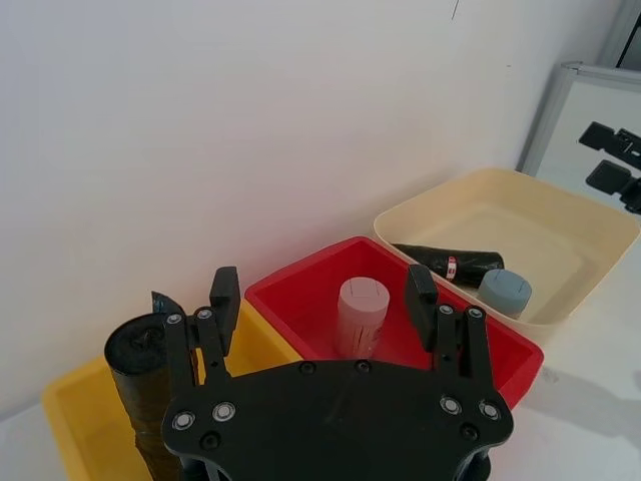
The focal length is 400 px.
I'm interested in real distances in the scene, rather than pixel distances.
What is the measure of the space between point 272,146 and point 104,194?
0.168 metres

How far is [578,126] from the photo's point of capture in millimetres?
865

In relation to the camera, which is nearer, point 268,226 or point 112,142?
point 112,142

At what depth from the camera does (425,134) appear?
0.601 m

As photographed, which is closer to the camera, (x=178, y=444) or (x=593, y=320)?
(x=178, y=444)

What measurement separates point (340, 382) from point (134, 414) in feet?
0.547

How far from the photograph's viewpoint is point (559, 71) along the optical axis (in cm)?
84.4

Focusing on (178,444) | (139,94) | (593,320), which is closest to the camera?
(178,444)

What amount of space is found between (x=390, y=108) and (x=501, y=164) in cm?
47.9

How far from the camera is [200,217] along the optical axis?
388mm

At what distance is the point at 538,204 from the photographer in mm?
694

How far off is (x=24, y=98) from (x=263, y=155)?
0.205 metres

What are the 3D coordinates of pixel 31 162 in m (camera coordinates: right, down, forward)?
(-0.197, -0.054, 0.267)

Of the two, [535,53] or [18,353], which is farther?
[535,53]

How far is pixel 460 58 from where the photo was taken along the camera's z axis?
567 millimetres

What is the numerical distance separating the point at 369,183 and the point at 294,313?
0.213 meters

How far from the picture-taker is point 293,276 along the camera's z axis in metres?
0.441

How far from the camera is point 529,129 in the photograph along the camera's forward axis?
0.891m

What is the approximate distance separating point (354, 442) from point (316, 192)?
0.408 metres

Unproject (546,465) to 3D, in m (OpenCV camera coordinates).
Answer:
(0.209, 0.206, 0.359)

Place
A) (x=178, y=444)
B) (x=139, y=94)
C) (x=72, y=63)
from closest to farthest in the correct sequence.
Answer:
(x=178, y=444), (x=72, y=63), (x=139, y=94)

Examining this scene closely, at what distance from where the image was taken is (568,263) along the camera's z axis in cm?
63.0

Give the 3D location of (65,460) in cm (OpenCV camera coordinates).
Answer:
(-16.7, 14.4, 25.7)
